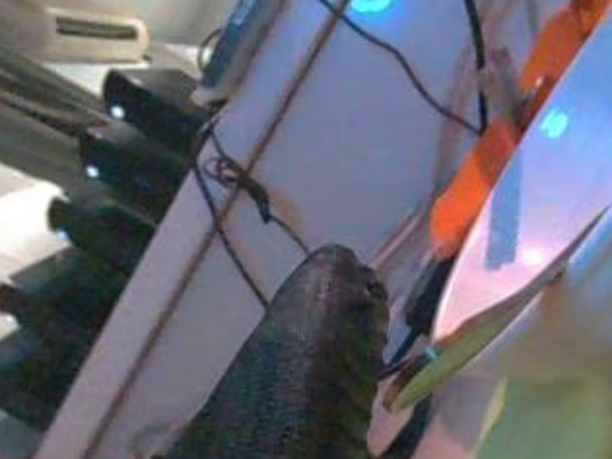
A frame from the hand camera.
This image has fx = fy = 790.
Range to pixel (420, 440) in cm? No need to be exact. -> 49 centimeters
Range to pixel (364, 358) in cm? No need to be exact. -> 8 centimeters
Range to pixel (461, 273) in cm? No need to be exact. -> 28 centimeters
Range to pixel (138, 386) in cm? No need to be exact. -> 72 centimeters
